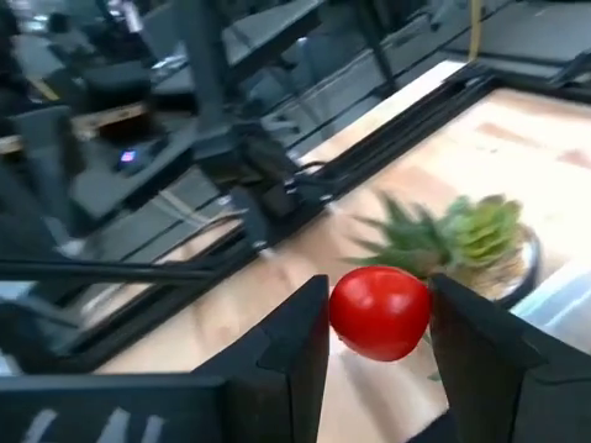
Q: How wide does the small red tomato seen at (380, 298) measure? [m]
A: 0.024 m.
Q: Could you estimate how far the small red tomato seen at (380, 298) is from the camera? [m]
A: 0.096 m.
